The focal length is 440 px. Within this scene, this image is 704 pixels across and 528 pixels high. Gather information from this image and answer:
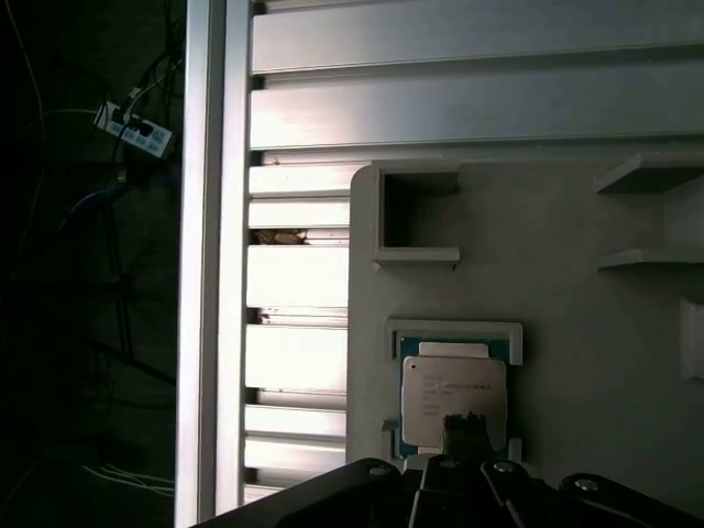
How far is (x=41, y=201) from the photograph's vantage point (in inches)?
44.47

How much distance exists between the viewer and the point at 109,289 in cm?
108.3

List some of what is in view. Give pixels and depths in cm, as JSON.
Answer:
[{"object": "grey fixture tray", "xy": [571, 319], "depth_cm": 18.2}, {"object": "slotted table", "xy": [330, 110], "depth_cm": 21.0}, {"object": "small square cpu", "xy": [453, 397], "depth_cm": 17.5}]

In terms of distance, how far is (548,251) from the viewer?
184mm

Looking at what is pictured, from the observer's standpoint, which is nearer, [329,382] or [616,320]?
[616,320]

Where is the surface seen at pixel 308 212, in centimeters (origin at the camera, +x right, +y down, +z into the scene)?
(-2.0, -2.9, 21.0)

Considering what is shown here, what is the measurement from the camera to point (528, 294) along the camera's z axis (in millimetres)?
185

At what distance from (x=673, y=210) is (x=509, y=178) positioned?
64mm

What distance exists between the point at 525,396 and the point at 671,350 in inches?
2.38

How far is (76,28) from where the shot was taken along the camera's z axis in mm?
1120

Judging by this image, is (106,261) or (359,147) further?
(106,261)

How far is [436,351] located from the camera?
179 mm

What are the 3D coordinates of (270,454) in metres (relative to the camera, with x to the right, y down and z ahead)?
(-0.039, 0.088, 0.209)

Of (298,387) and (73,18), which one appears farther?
(73,18)

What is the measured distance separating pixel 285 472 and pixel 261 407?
1.28 inches

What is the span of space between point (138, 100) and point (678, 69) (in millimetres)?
1170

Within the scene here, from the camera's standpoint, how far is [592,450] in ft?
0.58

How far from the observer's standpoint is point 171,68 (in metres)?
1.06
